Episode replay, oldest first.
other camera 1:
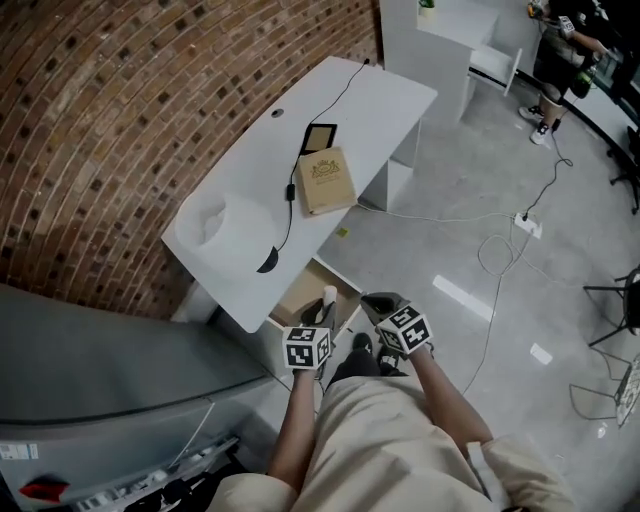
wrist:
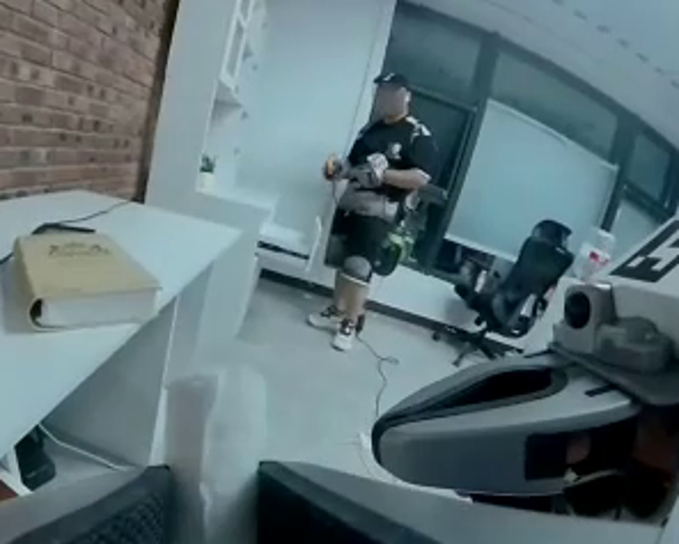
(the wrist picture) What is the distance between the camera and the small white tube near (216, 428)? The small white tube near (216, 428) sits about 10 centimetres away.
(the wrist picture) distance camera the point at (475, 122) Somewhere near 310 centimetres.
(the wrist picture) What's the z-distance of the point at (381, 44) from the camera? Maybe 259 centimetres.
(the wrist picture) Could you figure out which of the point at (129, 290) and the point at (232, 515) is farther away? The point at (129, 290), I'd say.
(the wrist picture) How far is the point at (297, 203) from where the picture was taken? I'd estimate 276 centimetres.
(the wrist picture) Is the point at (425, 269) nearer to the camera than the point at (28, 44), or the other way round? Closer: the point at (28, 44)
